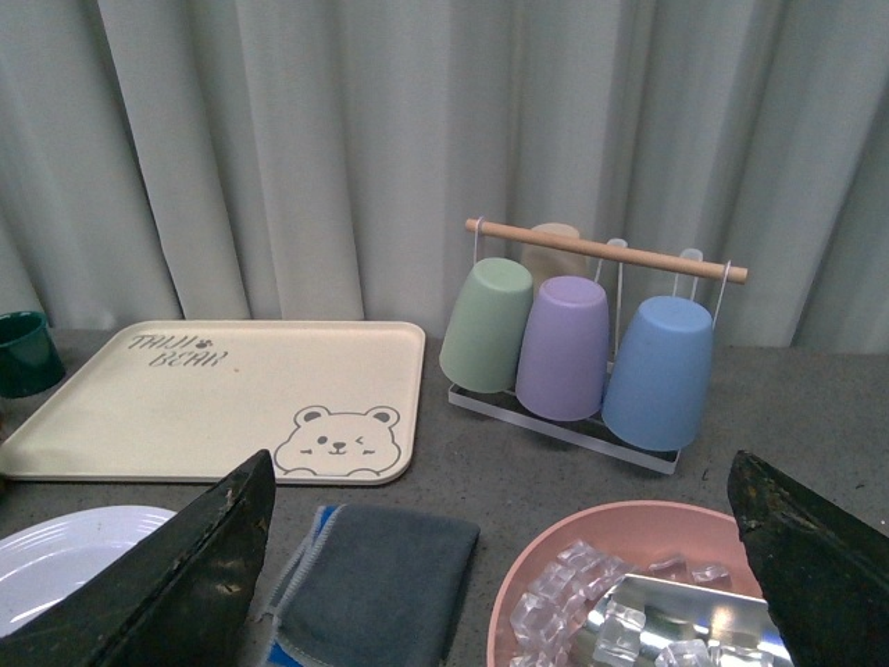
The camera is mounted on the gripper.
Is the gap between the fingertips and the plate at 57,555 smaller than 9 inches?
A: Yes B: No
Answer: B: No
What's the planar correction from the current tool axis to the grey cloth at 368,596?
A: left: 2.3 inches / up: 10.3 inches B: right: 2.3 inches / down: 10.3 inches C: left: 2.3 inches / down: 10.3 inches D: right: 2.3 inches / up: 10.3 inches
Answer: C: left: 2.3 inches / down: 10.3 inches
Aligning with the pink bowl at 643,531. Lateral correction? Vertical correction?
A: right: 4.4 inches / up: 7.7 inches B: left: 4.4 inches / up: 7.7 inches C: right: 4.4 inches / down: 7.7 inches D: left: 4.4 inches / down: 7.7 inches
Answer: C: right: 4.4 inches / down: 7.7 inches
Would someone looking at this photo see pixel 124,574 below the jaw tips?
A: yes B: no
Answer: A: yes
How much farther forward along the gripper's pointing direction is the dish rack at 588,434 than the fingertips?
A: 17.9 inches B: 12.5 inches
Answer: B: 12.5 inches
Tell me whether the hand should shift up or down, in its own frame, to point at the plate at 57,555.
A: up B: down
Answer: B: down
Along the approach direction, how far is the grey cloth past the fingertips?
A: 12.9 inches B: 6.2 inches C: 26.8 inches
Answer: B: 6.2 inches
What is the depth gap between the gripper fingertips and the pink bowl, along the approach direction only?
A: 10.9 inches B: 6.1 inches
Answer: B: 6.1 inches
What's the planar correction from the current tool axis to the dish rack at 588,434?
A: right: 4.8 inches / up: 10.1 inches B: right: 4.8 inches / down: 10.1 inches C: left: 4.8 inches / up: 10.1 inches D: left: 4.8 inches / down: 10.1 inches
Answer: B: right: 4.8 inches / down: 10.1 inches
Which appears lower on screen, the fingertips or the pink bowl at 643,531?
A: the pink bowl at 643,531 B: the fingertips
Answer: A: the pink bowl at 643,531
